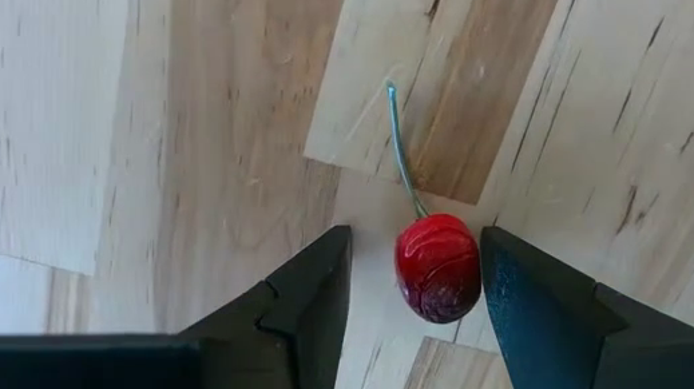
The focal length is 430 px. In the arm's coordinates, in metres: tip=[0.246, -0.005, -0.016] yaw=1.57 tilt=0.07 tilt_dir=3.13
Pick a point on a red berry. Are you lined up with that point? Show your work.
Red berry: at (437, 268)
Spot straight below the gripper: (424, 248)
Error right in the picture ≈ 0.002 m
Error up in the picture ≈ 0.001 m
Picture right, in the arm's axes = (cos(yaw), sin(yaw)) = (cos(1.57), sin(1.57)) = (0.001, 1.000)
Picture up, in the arm's axes = (-sin(yaw), cos(yaw)) = (-1.000, 0.001)
Move = error right × picture right + error up × picture up = 0.002 × (0.001, 1.000) + 0.001 × (-1.000, 0.001) = (-0.001, 0.002) m
New position = tip + move = (0.246, -0.005) + (-0.001, 0.002) = (0.245, -0.003) m
Distance to move = √((-0.001)² + 0.002²) = 0.002 m
Lined up (within 0.02 m)? 0.002 < 0.02, so yes
